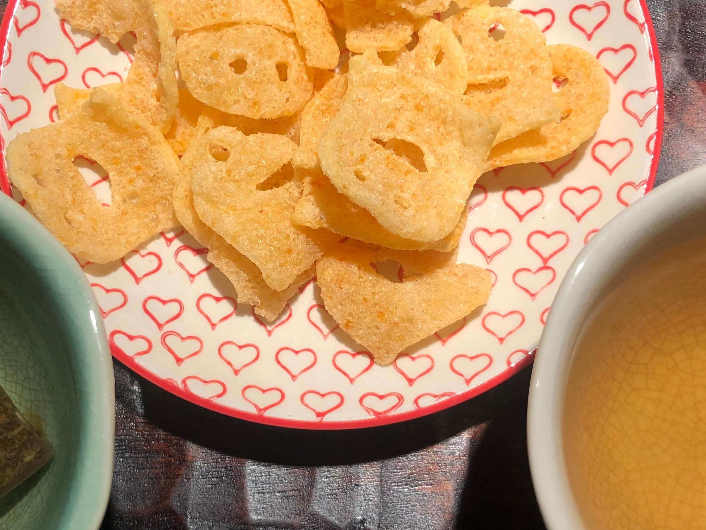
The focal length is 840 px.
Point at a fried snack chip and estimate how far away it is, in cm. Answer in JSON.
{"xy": [223, 250], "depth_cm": 17.3}
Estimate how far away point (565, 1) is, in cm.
18.1
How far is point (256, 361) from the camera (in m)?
0.175
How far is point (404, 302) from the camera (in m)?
0.168
